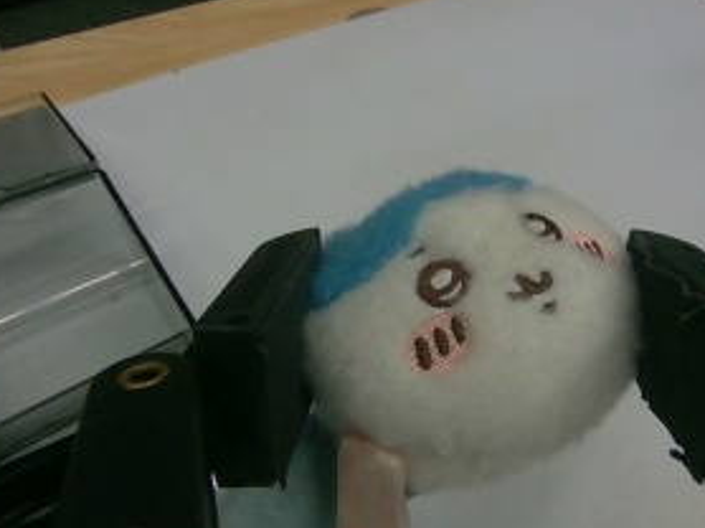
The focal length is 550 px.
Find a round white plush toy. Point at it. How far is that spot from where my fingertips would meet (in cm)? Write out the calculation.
Where the fingertips would meet: pixel (467, 288), depth ≈ 11.4 cm
Round white plush toy: pixel (470, 341), depth ≈ 7.1 cm
Ahead = object depth - fingertip depth = 7.1 - 11.4 = -4.3 cm
Right of the fingertips ≈ -0.3 cm
Down from the fingertips ≈ 0.4 cm
Straight-line distance = √(ahead² + right² + down²) = √((-4.3)² + (-0.3)² + 0.4²) = 4.3 cm
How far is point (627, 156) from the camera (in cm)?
29.1
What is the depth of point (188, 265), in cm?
21.4
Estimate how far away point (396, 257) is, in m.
0.078
